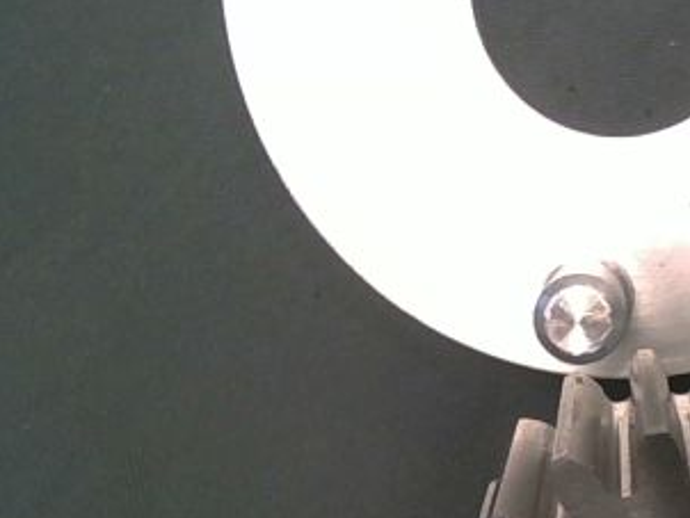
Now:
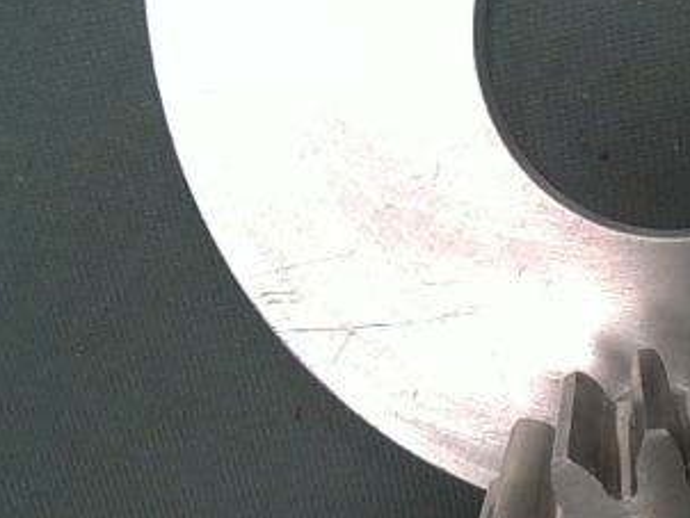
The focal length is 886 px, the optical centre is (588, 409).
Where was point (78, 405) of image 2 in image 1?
[135, 281]
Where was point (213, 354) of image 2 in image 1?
[252, 240]
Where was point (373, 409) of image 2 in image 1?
[381, 285]
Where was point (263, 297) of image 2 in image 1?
[298, 190]
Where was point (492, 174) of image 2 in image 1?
[485, 96]
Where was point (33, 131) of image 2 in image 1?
[122, 52]
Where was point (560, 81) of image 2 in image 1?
[540, 28]
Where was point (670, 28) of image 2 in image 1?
out of view
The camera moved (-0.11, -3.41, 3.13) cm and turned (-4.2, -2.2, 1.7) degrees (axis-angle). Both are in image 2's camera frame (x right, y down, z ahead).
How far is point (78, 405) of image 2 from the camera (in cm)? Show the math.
In image 1: (135, 281)
Lens distortion: too large to triangulate
Depth by eye ≈ 13.8 cm
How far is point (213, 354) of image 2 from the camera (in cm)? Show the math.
In image 1: (252, 240)
Lens distortion: small
Without the rotation = (252, 240) rotated by (4.2, 2.2, -1.7) degrees = (279, 184)
Disparity in y = 184 − 354 = -170 px
Pixels from centre = 184 − 409 = -225 px
Depth = (focal length × move down − pixels from centre × move ahead) ÷ disparity = (886 × (-3.41) − (-225) × 3.13) ÷ (-170) = (-3021.26 − (-704.25)) ÷ (-170) = -2317.01 ÷ (-170) = 13.6 cm
